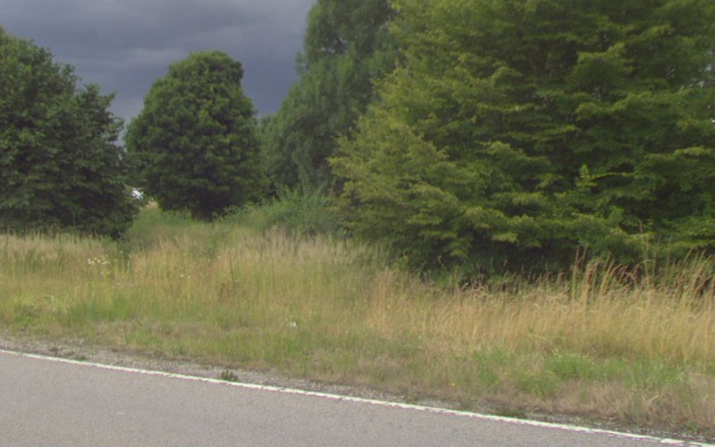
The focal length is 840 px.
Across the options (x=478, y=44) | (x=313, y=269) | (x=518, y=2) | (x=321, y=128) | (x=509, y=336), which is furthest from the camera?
(x=321, y=128)

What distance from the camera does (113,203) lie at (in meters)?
25.8

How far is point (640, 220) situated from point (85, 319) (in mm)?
8016

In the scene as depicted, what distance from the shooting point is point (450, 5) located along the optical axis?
13536mm

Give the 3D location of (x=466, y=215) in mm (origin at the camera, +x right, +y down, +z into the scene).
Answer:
(1489, -107, 12170)

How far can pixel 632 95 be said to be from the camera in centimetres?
1183

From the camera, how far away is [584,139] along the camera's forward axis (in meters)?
13.3

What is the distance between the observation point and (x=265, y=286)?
46.3ft

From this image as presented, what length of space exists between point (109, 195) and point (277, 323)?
56.1ft

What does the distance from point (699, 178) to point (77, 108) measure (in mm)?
18585

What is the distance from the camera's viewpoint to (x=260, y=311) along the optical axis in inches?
460

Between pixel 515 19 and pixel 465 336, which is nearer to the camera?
pixel 465 336

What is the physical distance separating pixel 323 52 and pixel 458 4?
1431 cm

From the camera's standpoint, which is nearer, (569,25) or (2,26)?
(569,25)

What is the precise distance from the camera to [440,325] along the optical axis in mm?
9110

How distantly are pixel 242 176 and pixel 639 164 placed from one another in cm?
3738

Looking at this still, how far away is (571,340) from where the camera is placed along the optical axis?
836cm

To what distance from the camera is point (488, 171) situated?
13.1 m

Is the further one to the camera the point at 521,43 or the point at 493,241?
the point at 493,241

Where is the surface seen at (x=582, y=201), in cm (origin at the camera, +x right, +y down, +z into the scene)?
(326, -32, 1309)

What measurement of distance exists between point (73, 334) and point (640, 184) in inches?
327

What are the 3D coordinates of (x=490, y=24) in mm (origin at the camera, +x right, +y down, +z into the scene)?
(2094, -3111, 13939)

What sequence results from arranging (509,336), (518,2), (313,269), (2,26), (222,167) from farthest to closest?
(222,167), (2,26), (313,269), (518,2), (509,336)
